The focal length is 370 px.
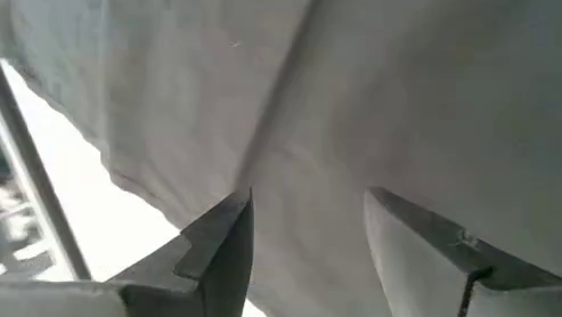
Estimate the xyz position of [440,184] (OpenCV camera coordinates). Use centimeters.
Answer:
(5.1, 0.8, 11.8)

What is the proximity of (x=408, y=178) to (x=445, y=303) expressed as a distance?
6.2 cm

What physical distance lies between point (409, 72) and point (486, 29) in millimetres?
23

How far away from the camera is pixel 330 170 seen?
0.458ft

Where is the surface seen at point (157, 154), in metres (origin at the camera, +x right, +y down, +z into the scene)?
(-0.067, -0.002, 0.198)

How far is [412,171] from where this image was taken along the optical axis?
12.2 centimetres

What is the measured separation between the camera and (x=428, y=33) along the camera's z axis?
103 millimetres

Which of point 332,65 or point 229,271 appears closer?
point 229,271

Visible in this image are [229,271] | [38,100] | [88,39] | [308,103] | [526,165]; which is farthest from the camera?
[38,100]

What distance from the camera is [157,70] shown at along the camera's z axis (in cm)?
17.4

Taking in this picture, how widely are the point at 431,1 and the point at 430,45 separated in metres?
0.01

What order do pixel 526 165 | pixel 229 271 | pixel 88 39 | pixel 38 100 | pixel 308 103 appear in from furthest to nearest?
1. pixel 38 100
2. pixel 88 39
3. pixel 308 103
4. pixel 526 165
5. pixel 229 271

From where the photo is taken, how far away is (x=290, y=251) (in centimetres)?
16.9

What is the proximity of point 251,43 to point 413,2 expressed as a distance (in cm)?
6.0

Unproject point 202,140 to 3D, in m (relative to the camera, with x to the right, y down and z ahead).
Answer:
(-0.037, -0.008, 0.174)

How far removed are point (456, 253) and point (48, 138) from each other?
29.5cm

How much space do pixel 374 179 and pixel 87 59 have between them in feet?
0.56

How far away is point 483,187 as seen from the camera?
0.364 ft

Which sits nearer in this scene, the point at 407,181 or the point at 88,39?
the point at 407,181

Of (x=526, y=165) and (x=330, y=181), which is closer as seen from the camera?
(x=526, y=165)

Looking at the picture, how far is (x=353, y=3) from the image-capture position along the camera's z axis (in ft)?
0.37

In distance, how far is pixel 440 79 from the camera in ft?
0.35

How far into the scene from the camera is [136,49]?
6.97 inches
